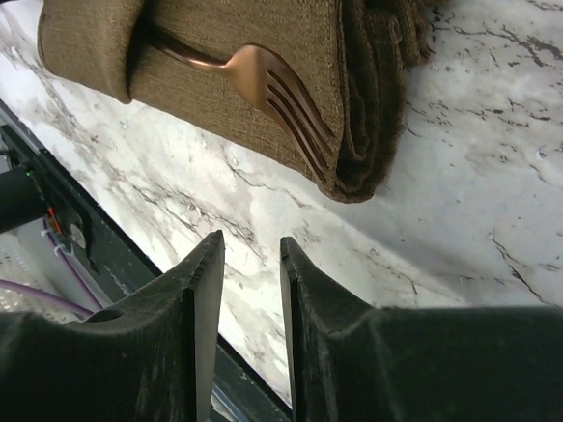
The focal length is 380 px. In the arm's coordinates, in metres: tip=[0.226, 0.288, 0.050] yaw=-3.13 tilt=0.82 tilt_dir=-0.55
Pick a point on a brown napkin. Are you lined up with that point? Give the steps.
Brown napkin: at (345, 8)
Spot straight below the gripper: (308, 209)
Error right in the picture ≈ 0.028 m
Error up in the picture ≈ 0.084 m
Picture right, in the arm's axes = (cos(yaw), sin(yaw)) = (cos(-3.13), sin(-3.13)) = (-1.000, -0.012)
Picture up, in the arm's axes = (-sin(yaw), cos(yaw)) = (0.012, -1.000)
Move = error right × picture right + error up × picture up = 0.028 × (-1.000, -0.012) + 0.084 × (0.012, -1.000) = (-0.027, -0.084) m
Target = tip + move = (0.226, 0.288) + (-0.027, -0.084) = (0.199, 0.204) m
Distance to move = √((-0.027)² + (-0.084)²) = 0.088 m
Lined up (within 0.02 m)? 0.088 ≥ 0.02, so no
